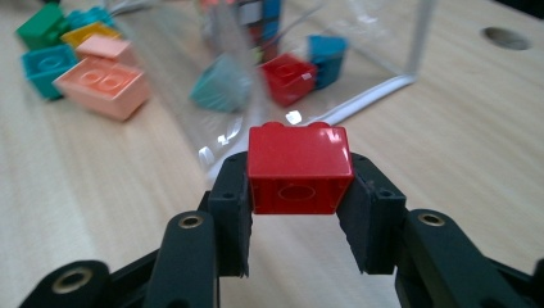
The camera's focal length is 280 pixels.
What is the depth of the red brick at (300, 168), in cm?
8.3
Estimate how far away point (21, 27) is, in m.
0.21
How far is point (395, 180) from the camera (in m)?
0.18
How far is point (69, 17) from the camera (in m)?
0.24
